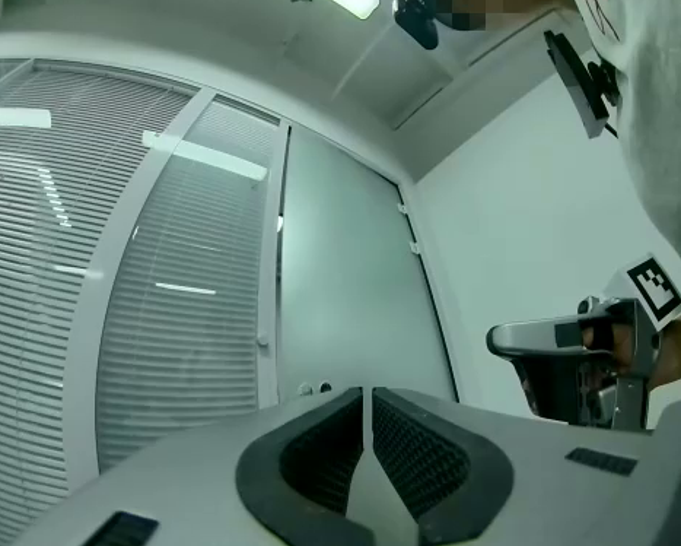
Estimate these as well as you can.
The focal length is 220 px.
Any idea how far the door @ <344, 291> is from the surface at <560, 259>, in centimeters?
108.8 cm
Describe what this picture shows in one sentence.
A wide-angle view from a gripper shows a white room with a frosted glass door, glass panels with blinds, and a person at the right holding a device with a black-and-white square marker.
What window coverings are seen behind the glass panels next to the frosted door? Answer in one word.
Blinds
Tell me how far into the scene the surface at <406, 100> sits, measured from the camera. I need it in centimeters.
206.0 cm
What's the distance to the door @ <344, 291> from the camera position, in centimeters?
81.3 cm
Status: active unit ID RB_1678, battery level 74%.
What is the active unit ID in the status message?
The active unit ID is RB_1678.
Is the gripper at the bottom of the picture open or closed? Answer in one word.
Closed
